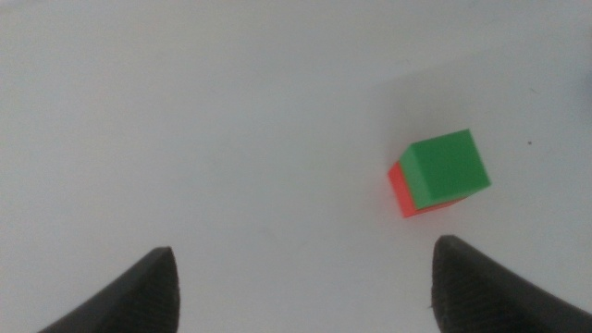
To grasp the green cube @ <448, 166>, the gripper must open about 6.1 cm.
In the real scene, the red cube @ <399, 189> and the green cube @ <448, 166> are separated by 8.8 cm, point to point.
